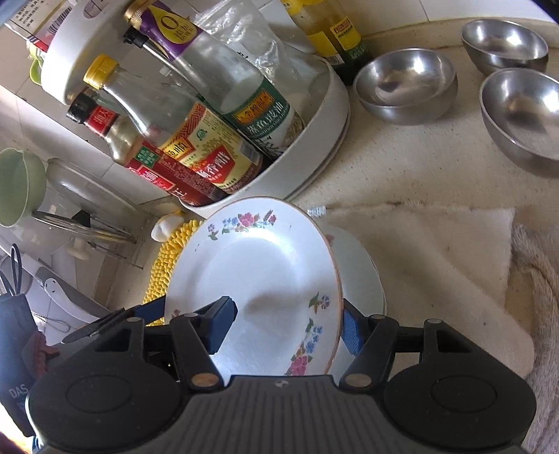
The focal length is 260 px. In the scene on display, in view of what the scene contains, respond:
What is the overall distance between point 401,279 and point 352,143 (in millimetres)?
173

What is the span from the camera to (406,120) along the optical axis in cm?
21.1

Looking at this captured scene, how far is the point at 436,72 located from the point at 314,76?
0.158m

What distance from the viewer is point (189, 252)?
0.675ft

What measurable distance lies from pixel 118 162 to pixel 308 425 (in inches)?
11.80

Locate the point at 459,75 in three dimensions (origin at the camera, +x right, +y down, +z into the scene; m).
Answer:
(0.221, -0.205, 0.216)

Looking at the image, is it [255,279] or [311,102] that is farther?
[311,102]

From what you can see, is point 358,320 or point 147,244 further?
point 147,244

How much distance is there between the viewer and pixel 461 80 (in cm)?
21.4

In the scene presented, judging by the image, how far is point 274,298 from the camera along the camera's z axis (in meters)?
0.155

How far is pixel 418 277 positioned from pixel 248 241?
12.6 cm

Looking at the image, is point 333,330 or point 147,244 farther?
point 147,244

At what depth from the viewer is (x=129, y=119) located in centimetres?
22.3

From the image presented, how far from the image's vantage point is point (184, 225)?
404mm

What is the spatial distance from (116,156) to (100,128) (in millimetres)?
39

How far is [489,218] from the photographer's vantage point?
15.2cm

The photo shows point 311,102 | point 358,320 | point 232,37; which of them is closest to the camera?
point 358,320

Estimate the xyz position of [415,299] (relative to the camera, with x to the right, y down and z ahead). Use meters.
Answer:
(0.097, 0.042, 0.168)

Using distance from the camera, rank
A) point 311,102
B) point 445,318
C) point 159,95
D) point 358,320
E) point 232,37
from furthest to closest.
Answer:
1. point 311,102
2. point 232,37
3. point 159,95
4. point 445,318
5. point 358,320

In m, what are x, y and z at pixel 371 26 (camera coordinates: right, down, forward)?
(0.136, -0.324, 0.274)

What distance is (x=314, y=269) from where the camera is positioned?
138mm

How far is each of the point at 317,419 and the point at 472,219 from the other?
0.637 feet

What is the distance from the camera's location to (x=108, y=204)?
1.341 ft
